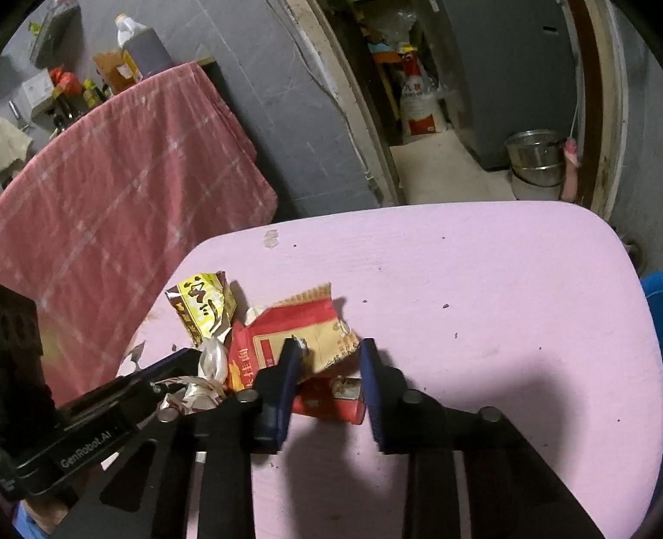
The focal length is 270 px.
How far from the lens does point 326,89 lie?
0.48 metres

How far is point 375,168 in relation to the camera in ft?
2.04

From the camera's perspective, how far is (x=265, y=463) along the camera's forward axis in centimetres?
11.0

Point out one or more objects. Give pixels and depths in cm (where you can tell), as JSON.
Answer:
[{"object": "small red packet", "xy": [332, 401], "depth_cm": 11.5}, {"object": "blue bin", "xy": [659, 317]}, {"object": "steel pot", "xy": [536, 162], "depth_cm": 58.4}, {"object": "yellow wrapper", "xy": [205, 306], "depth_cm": 18.4}, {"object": "red checked cloth", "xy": [112, 184], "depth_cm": 24.9}]

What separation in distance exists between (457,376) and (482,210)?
119 millimetres

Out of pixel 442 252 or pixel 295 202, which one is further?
pixel 295 202

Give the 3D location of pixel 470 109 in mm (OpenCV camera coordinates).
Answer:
(518, -596, 753)

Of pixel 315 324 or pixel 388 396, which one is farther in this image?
pixel 315 324

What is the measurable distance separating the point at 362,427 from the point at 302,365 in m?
0.04

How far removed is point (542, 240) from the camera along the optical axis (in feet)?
0.42

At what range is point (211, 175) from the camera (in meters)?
0.42

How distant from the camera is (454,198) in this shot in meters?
0.88

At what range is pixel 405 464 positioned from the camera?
0.293ft

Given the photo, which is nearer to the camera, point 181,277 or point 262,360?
point 262,360

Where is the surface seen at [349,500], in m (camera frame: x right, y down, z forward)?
(0.009, 0.104, 0.085)

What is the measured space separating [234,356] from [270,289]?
0.08 meters

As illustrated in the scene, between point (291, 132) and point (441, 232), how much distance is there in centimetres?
53.0

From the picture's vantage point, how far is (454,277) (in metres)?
0.14
